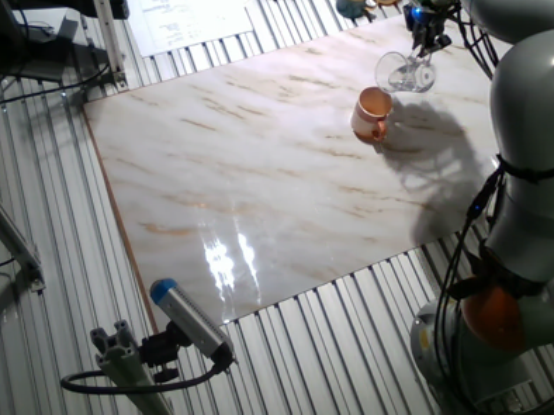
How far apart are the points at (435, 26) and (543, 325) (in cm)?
61.9
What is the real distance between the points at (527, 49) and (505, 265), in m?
0.322
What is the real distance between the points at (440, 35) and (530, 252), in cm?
54.2
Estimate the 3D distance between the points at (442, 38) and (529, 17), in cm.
40.7
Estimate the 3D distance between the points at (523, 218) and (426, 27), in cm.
53.2
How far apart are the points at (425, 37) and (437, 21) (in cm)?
6.3
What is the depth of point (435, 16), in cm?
124.7
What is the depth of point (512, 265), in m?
0.930
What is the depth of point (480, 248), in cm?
99.1
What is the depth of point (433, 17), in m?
1.251
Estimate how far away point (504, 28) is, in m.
0.918
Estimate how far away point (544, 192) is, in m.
0.863
